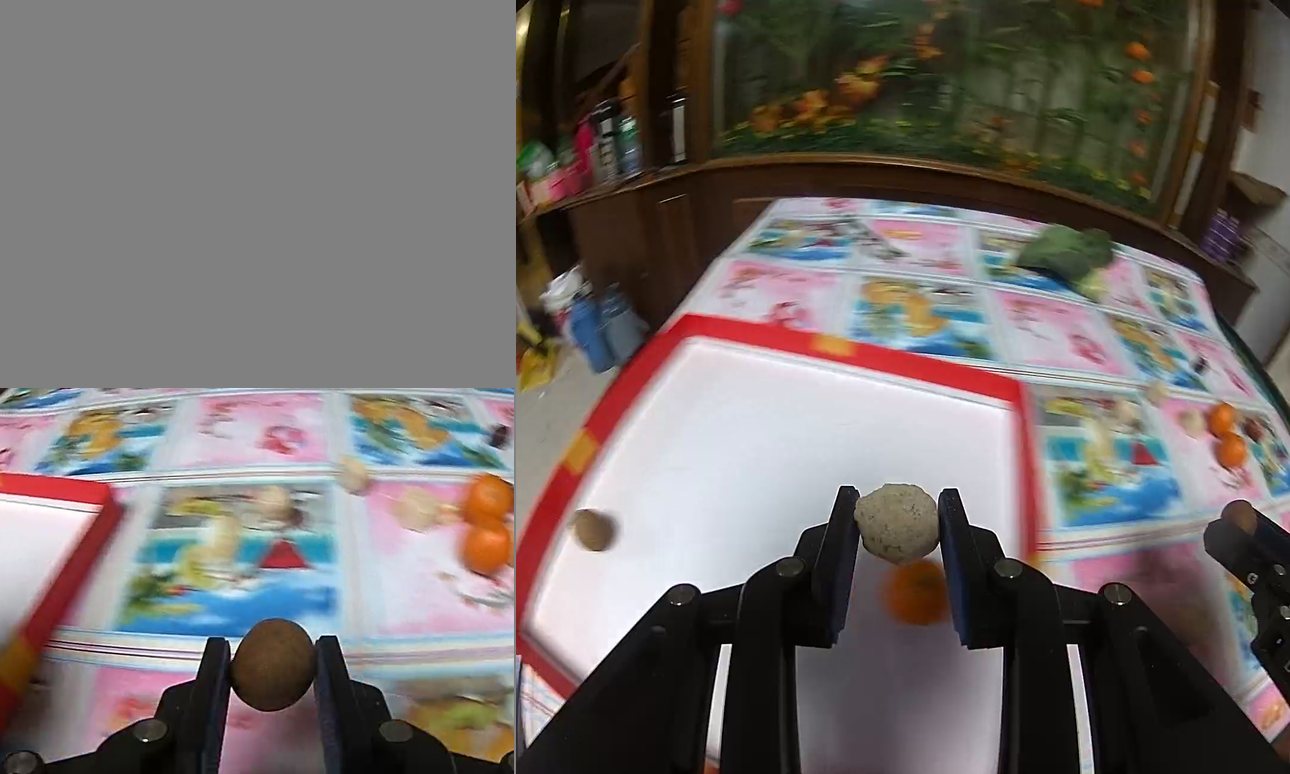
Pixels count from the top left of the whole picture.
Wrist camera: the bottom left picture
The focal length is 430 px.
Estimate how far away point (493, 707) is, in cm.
16.7
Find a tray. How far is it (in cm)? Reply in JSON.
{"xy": [65, 565], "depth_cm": 21.7}
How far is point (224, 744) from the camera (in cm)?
16.8
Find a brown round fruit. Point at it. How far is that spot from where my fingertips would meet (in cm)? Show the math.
Where the fingertips would meet: at (272, 661), depth ~ 12.9 cm
Brown round fruit: at (274, 674), depth ~ 10.9 cm
Ahead = object depth - fingertip depth = 10.9 - 12.9 = -2.0 cm
Right of the fingertips ~ 0.0 cm
Down from the fingertips ~ -0.2 cm
Distance = sqrt(ahead**2 + right**2 + down**2) = sqrt((-2.0)**2 + 0.0**2 + (-0.2)**2) = 2.0 cm
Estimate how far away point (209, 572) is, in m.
0.240
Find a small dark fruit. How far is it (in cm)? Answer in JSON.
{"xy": [501, 436], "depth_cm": 30.6}
